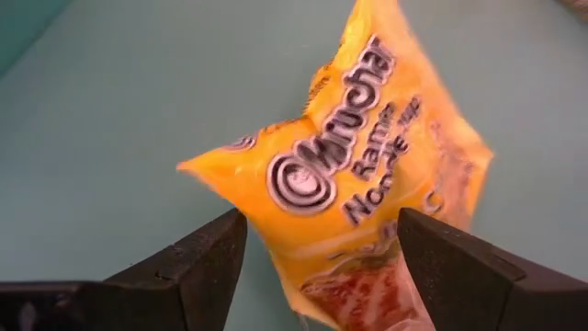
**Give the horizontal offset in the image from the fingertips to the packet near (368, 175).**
right: 1.3 centimeters

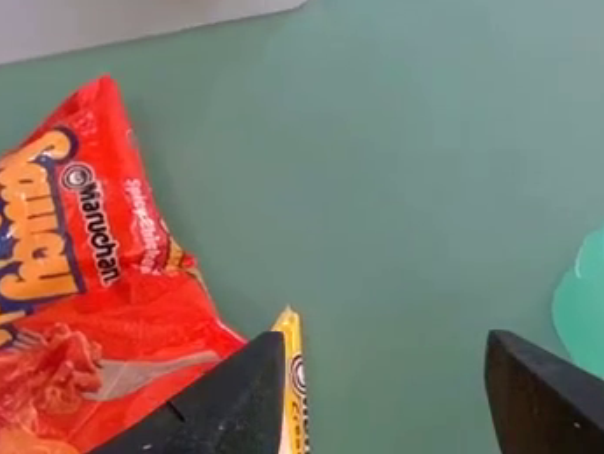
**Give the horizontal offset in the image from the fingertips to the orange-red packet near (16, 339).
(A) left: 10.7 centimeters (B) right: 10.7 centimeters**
A

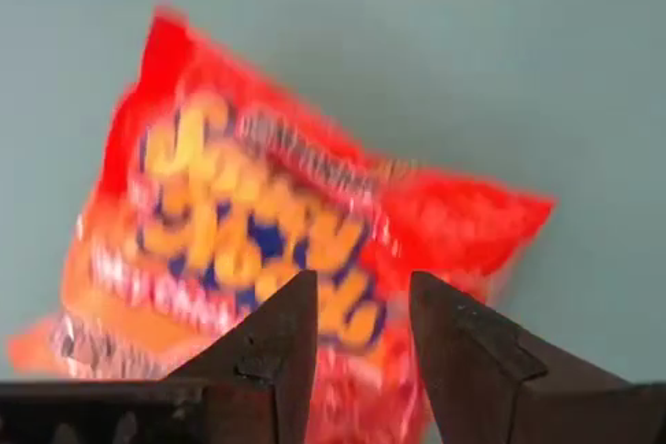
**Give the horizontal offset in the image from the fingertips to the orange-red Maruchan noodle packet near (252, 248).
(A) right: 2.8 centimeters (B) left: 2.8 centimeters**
B

